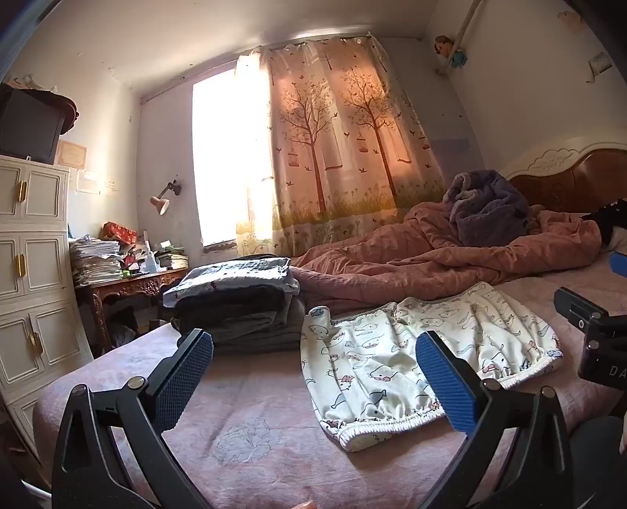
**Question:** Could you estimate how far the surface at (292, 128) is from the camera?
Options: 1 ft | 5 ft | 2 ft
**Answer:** 5 ft

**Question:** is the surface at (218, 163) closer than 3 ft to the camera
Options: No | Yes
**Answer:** No

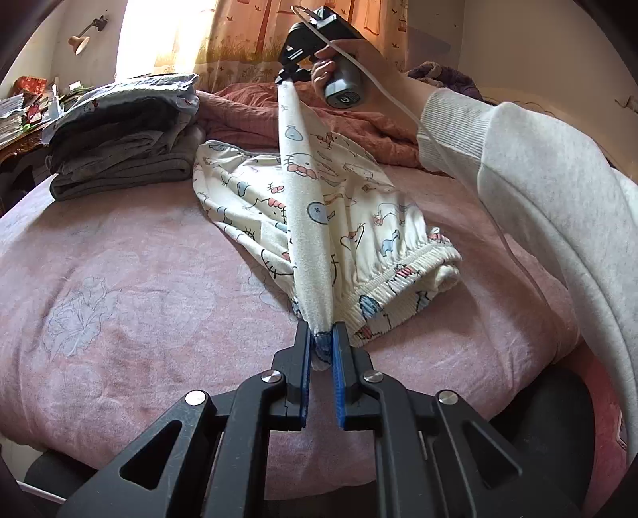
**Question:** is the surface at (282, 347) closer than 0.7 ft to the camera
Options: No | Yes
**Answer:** Yes

